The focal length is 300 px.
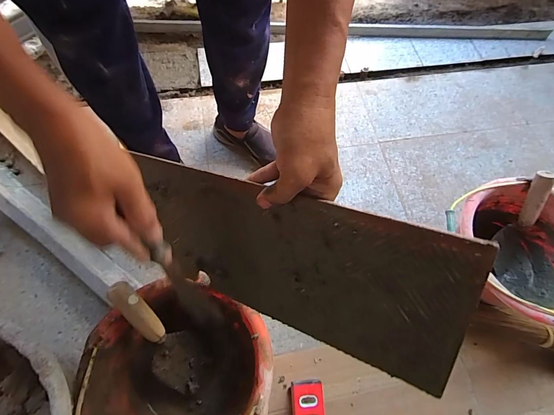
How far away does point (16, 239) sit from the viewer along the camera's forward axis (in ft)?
2.312

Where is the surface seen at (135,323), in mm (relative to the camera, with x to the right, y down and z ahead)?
(-218, 179, 472)

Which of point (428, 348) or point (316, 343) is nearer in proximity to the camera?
point (428, 348)

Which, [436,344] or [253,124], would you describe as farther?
[253,124]

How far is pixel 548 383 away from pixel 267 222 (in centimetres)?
76.6

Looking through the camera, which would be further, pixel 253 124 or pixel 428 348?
pixel 253 124

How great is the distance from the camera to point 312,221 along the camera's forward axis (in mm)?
312

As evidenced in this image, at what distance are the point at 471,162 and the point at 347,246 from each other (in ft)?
2.522

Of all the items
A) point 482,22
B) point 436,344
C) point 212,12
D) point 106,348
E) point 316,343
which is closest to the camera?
point 436,344

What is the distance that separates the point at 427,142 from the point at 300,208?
74.2 centimetres

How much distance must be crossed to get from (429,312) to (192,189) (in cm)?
30.2

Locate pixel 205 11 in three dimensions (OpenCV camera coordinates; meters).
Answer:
(-0.130, -0.358, 0.551)

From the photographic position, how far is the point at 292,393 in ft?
1.936

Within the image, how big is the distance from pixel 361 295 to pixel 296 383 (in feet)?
1.256

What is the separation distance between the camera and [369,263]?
29.4 centimetres

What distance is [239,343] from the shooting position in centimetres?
59.4

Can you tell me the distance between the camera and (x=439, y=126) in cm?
91.5

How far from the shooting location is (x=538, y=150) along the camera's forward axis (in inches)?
35.50

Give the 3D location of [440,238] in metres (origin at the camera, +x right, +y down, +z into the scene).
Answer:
(0.136, 0.026, 0.253)

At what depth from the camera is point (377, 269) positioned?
0.957 ft

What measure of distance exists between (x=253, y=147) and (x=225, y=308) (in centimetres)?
40.3

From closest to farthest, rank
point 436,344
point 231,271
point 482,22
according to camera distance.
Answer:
point 436,344, point 231,271, point 482,22

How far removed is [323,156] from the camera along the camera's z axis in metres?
0.273
